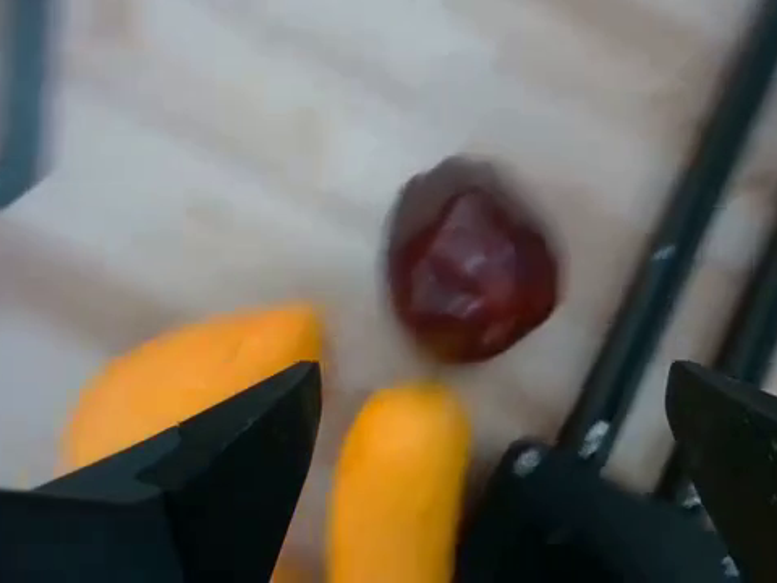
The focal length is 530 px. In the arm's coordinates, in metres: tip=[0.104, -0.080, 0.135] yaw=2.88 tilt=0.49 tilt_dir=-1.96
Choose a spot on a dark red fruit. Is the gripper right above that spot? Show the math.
Dark red fruit: pixel (473, 274)
Where the gripper would land: (445, 371)
Gap right in the picture ≈ 0.005 m
Gap up in the picture ≈ 0.035 m
Picture right, in the arm's axes = (cos(yaw), sin(yaw)) = (cos(2.88), sin(2.88)) = (-0.966, 0.259)
Picture up, in the arm's axes = (-sin(yaw), cos(yaw)) = (-0.259, -0.966)
Move = gap right * picture right + gap up * picture up = 0.005 * (-0.966, 0.259) + 0.035 * (-0.259, -0.966) = (-0.014, -0.033) m
Goal = tip + move = (0.104, -0.080) + (-0.014, -0.033) = (0.090, -0.113) m
Distance to move = sqrt((-0.014)^2 + (-0.033)^2) = 0.036 m
Lined up (within 0.02 m)? 0.036 >= 0.02, so no
